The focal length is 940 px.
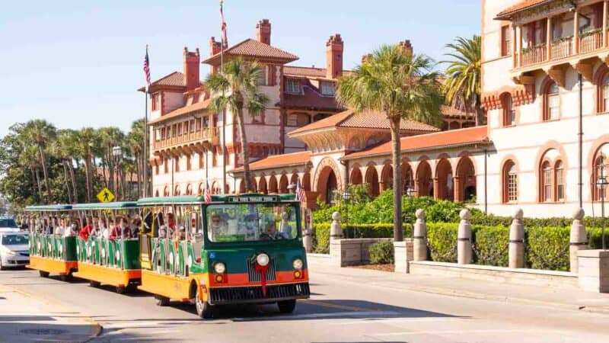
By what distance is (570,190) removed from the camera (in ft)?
137

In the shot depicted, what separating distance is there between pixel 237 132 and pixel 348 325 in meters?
63.4

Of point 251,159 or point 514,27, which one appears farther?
point 251,159

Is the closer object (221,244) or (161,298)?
(221,244)

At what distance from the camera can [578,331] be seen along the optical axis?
49.8ft

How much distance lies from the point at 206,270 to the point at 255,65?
40.9m

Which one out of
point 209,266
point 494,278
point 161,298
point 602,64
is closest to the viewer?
point 209,266

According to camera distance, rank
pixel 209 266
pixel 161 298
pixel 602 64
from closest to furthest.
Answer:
pixel 209 266 < pixel 161 298 < pixel 602 64

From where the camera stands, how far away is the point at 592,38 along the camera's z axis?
128ft

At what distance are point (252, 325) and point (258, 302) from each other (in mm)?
1103

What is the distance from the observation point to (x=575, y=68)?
40219 millimetres

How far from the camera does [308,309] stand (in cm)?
1870

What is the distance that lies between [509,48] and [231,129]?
36.1m

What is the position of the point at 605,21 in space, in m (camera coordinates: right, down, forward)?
(12.18, -6.05, 38.19)

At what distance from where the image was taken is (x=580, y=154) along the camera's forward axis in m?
41.1

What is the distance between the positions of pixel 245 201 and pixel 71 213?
1282 centimetres

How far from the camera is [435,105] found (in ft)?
124

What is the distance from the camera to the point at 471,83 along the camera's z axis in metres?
66.2

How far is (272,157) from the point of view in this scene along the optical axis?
75438mm

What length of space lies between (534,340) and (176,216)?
25.7ft

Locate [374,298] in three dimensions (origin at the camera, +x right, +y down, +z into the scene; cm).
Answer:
(163, 294, 2189)

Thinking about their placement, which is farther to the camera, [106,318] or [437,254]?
[437,254]

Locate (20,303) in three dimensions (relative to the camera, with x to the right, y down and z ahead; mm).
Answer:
(-6184, 2880, 20594)
